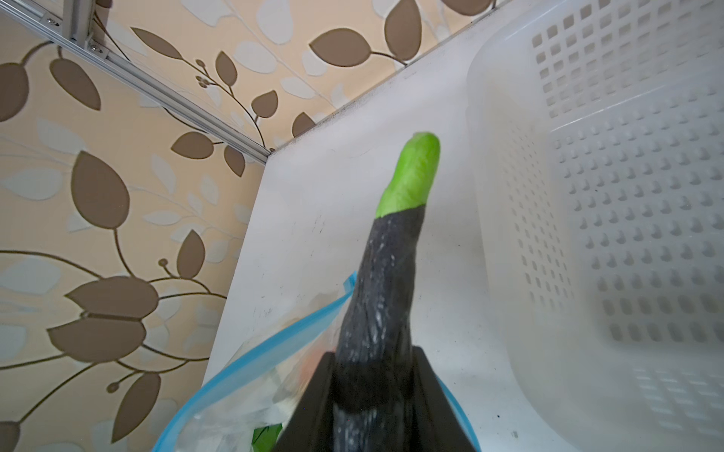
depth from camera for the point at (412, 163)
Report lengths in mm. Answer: That's 80 mm.
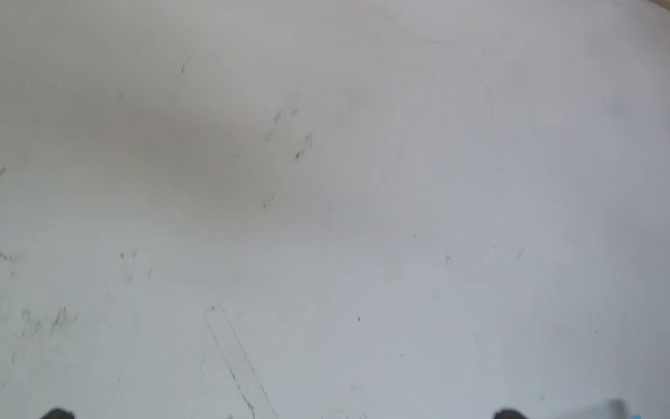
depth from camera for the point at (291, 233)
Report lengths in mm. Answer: That's 275 mm.
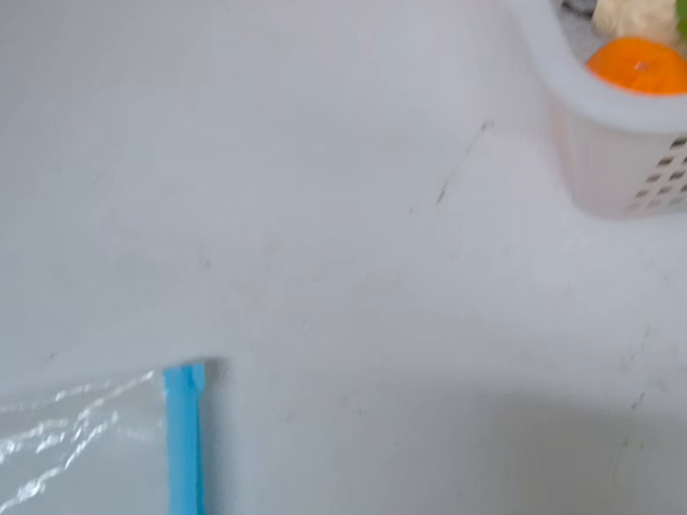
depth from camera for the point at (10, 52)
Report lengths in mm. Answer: That's 395 mm.
